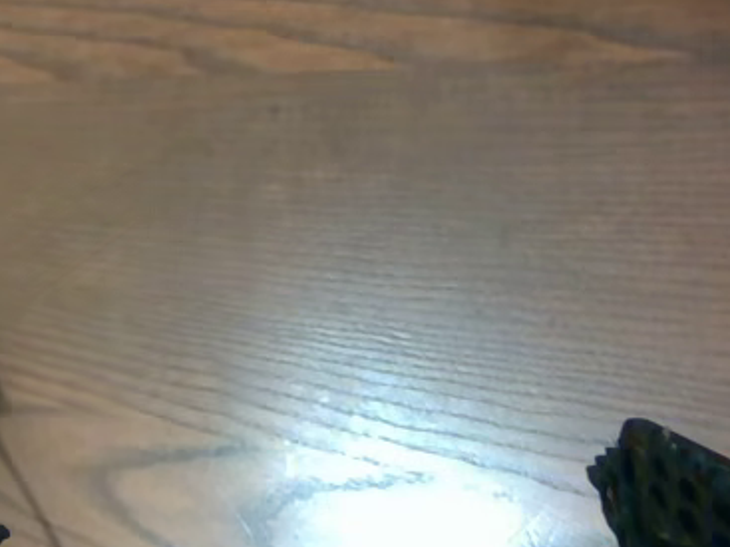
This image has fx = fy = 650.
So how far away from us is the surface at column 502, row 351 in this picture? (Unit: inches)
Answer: 11.2 in
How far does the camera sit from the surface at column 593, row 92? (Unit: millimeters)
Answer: 265 mm
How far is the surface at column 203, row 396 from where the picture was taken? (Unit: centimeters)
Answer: 31.9 cm
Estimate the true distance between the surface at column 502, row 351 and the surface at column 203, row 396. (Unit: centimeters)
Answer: 14.5 cm
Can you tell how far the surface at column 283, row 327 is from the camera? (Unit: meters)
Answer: 0.305 m
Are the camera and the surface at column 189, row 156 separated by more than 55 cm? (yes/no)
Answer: No
